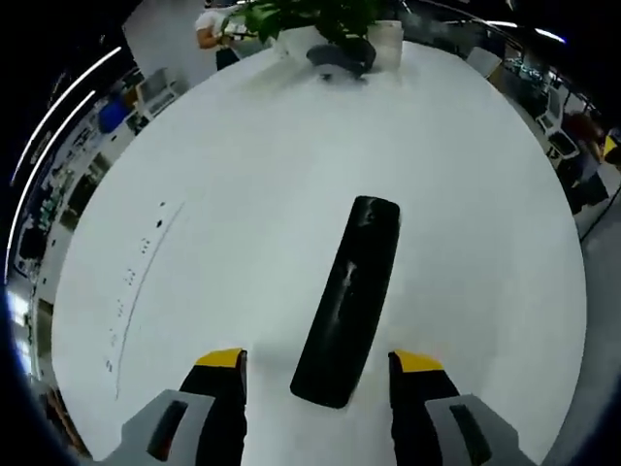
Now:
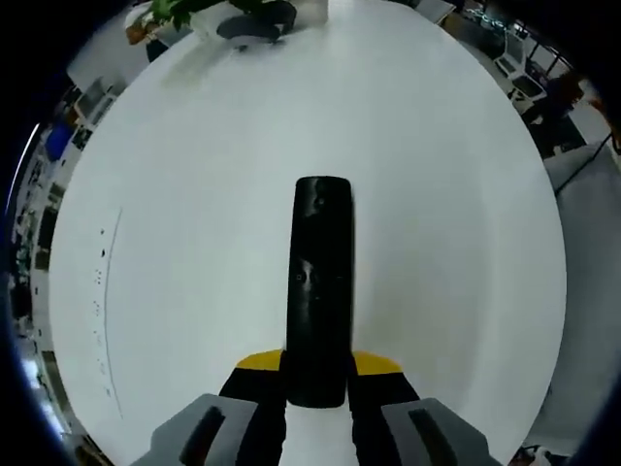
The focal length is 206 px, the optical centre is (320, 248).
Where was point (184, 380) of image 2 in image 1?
hidden
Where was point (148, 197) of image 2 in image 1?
[229, 185]
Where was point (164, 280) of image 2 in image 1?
[236, 266]
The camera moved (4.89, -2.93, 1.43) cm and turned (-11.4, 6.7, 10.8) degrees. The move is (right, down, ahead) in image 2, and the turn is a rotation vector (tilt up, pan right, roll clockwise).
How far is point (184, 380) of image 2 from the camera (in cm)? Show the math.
Match in image 1: hidden, so can't triangulate
Estimated depth ≈ 12.3 cm
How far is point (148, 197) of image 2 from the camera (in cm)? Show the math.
Match in image 1: (229, 185)
Lens distortion: too large to triangulate
Estimated depth ≈ 16.0 cm
